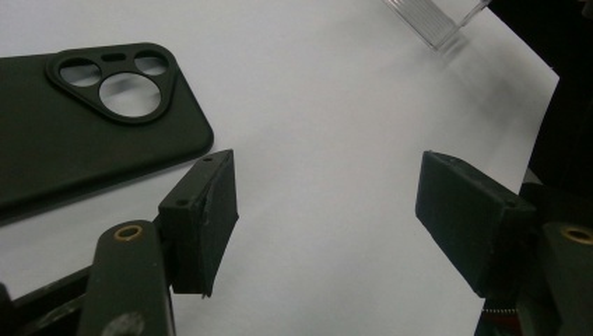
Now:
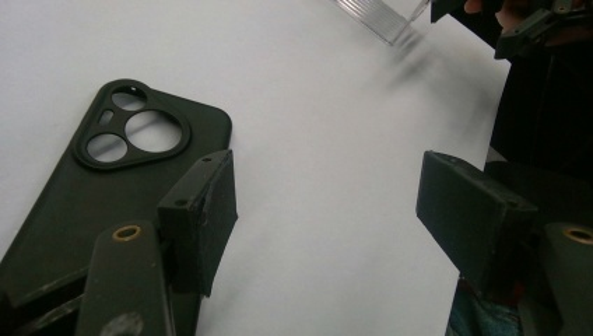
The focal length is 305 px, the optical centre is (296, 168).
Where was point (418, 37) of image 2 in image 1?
[464, 42]
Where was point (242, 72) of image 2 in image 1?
[284, 70]
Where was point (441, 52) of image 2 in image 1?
[486, 60]
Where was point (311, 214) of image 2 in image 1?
[341, 227]
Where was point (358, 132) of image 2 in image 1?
[395, 143]
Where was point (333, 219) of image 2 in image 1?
[363, 233]
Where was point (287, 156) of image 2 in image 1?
[322, 164]
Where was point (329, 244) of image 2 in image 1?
[357, 259]
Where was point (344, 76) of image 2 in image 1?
[385, 81]
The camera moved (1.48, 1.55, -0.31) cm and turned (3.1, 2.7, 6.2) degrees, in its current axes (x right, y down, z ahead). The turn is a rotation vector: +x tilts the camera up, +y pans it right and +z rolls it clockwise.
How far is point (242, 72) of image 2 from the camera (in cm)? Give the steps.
Match in image 1: (284, 70)
Lens distortion: small
Without the rotation = (284, 70) rotated by (-3.1, -2.7, -6.2) degrees = (260, 90)
Shift in x = 260 - 242 = 18 px
Pixels from centre = 260 - 296 = -36 px
Depth = (focal length × move right - pixels from centre × move ahead) / shift = (305 × 1.48 - (-36) × (-0.31)) / 18 = (451.4 - 11.16) / 18 = 440.24 / 18 = 24.5 cm
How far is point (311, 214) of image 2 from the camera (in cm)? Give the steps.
Match in image 1: (341, 227)
Lens distortion: small
Without the rotation = (341, 227) rotated by (-3.1, -2.7, -6.2) degrees = (334, 239)
Shift in y = 239 - 214 = 25 px
Pixels from centre = 239 - 168 = 71 px
Depth = (focal length × move down - pixels from centre × move ahead) / shift = (305 × 1.55 - 71 × (-0.31)) / 25 = (472.75 - (-22.01)) / 25 = 494.76 / 25 = 19.8 cm
